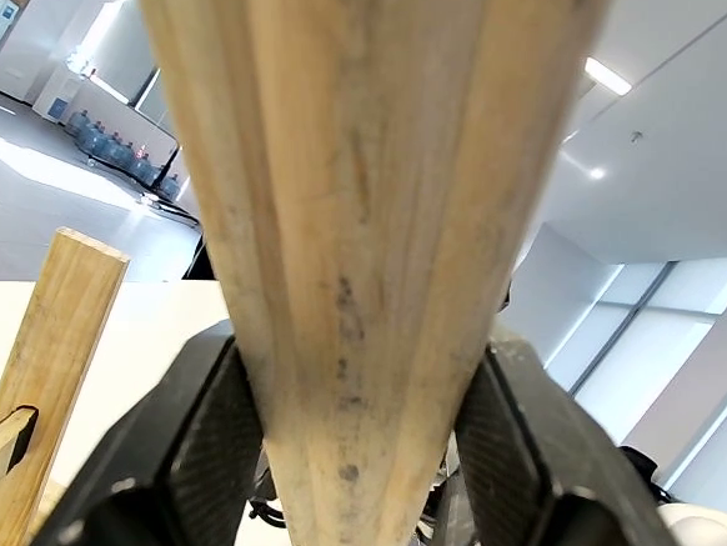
Q1. camera to the surface at x=214, y=415 distance pls
In cm, please. Just the number.
A1. 6.2

Q2. Distance of the surface at x=430, y=254 relative to the surface at x=350, y=431, in cm? Just the number.
A2. 4.3

Q3. is the surface at x=271, y=447 nearer to camera compared to the surface at x=430, y=254
A3. nope

Q4. I'd like to know the distance between the surface at x=271, y=447 and the surface at x=492, y=347. In cm, please. Just the number.
A4. 5.4

